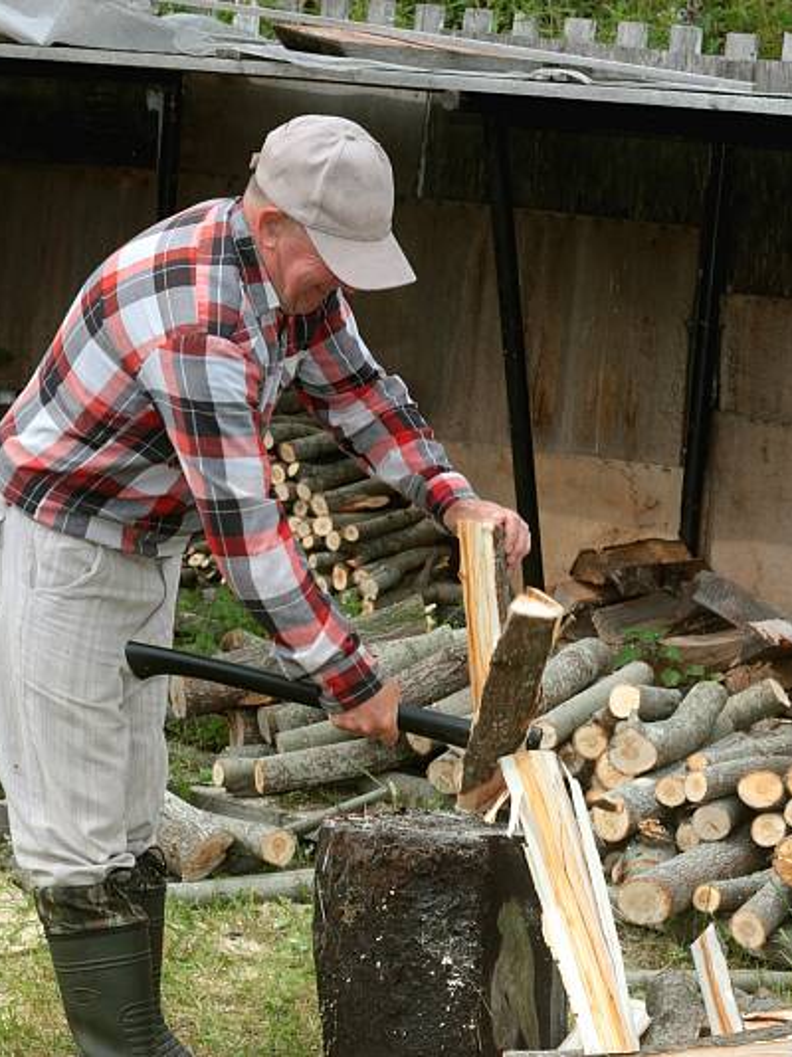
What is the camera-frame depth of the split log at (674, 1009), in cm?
475.4
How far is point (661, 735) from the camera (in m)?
6.434
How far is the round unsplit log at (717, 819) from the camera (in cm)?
600.4
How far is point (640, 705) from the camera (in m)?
6.793
